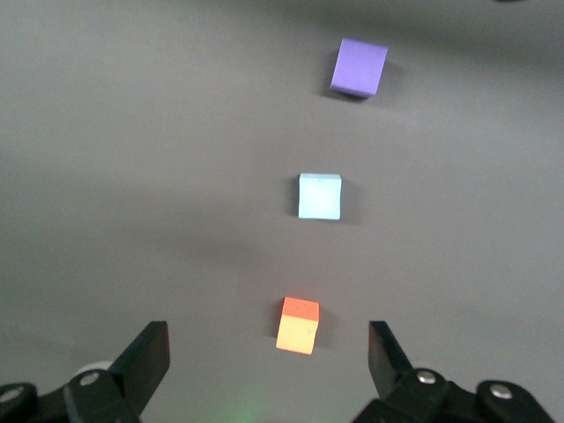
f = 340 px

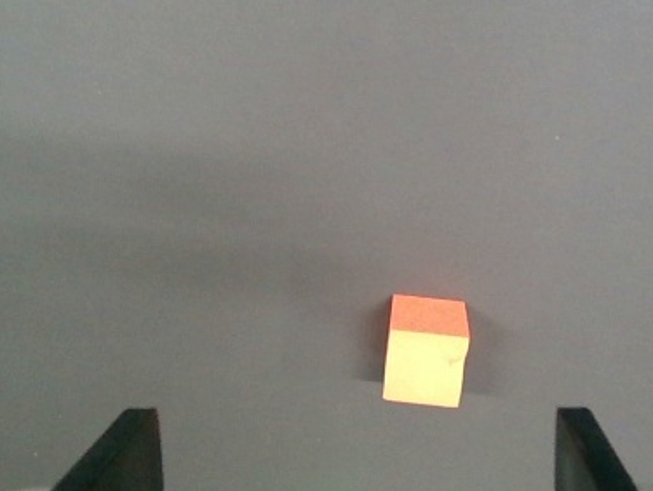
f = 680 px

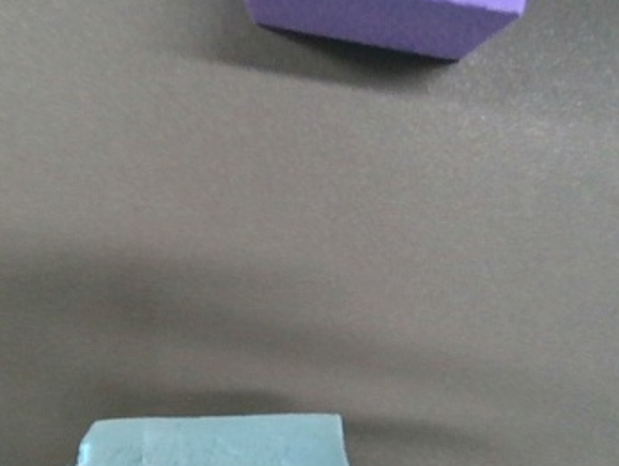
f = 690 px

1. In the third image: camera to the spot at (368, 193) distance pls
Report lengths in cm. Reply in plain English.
21 centimeters from the camera.
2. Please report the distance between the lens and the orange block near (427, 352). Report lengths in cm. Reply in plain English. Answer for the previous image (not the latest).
It's roughly 51 centimeters from the lens.
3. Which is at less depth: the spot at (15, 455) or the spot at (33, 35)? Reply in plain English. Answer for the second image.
The closer one is the spot at (33, 35).
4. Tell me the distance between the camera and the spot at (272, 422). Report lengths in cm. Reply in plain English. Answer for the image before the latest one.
Approximately 62 centimeters.
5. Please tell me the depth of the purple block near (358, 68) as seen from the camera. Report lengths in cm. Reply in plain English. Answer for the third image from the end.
45 centimeters from the camera.
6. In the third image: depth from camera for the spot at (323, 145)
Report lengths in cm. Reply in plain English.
About 21 centimeters.
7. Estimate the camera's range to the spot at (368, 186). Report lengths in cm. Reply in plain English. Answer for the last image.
That's 21 centimeters.
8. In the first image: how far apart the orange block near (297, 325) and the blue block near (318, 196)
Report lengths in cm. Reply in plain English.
They're about 21 centimeters apart.
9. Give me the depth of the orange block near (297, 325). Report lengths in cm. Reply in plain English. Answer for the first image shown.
It's roughly 55 centimeters from the lens.
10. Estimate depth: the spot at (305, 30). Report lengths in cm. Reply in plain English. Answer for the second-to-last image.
Maybe 50 centimeters.
